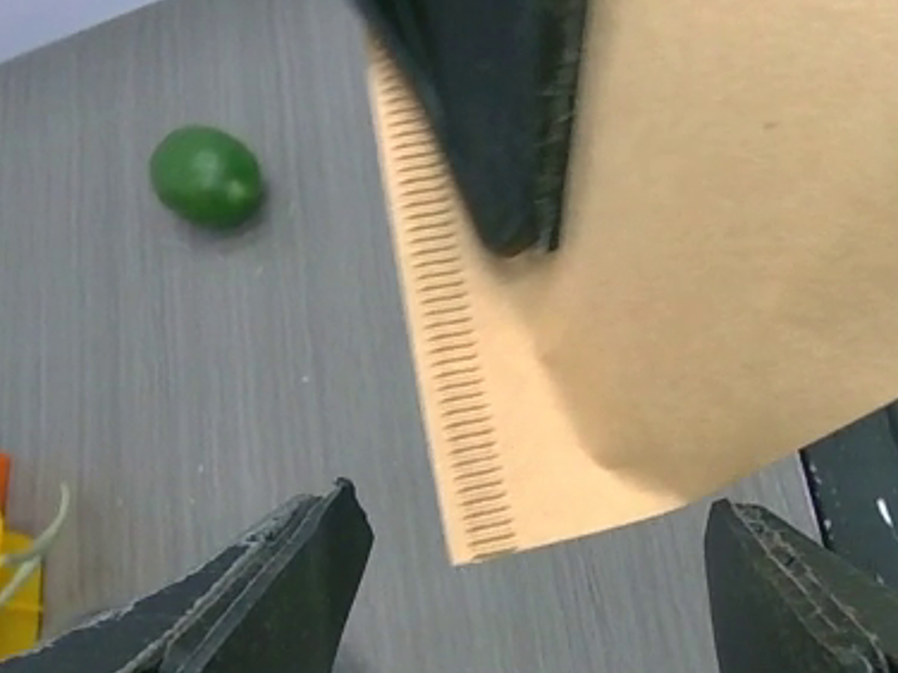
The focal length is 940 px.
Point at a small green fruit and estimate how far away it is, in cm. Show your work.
Pixel: (208, 177)
Endpoints: (155, 147), (259, 207)
Size in pixels = sqrt((259 - 155)^2 + (207 - 147)^2) = 120 px
True size ≈ 7.8 cm
Distance from the camera = focal length * true size / size in pixels = 940 * 7.8 / 120 = 61.1 cm
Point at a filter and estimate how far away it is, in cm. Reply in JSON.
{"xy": [837, 139], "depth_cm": 11.0}
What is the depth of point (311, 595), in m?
0.127
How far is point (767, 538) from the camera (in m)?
0.122
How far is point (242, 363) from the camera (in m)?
0.631
